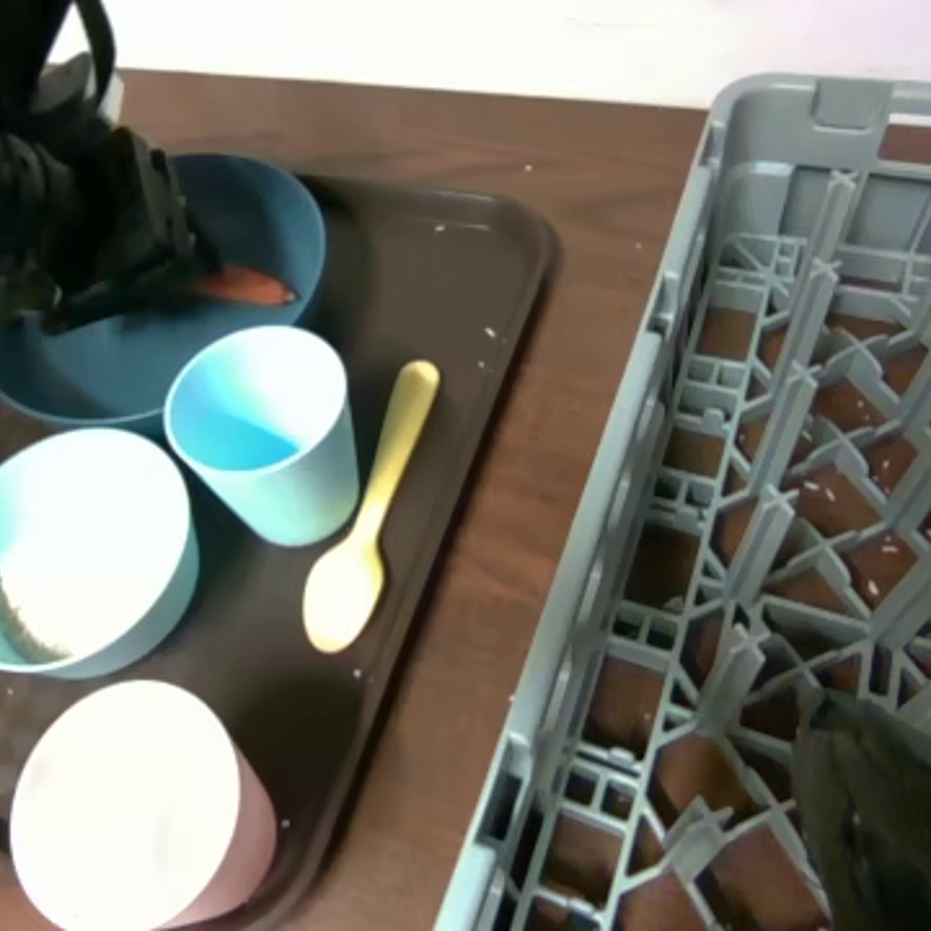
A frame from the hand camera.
Q: Measuring distance in pixels from the image's bottom edge, which of the light blue cup at pixel x=259, y=435 or the spoon at pixel x=347, y=577 is farther?
A: the light blue cup
Q: Which direction, right or left, would a camera pan that heads away from the bowl at pixel x=81, y=502?
A: right
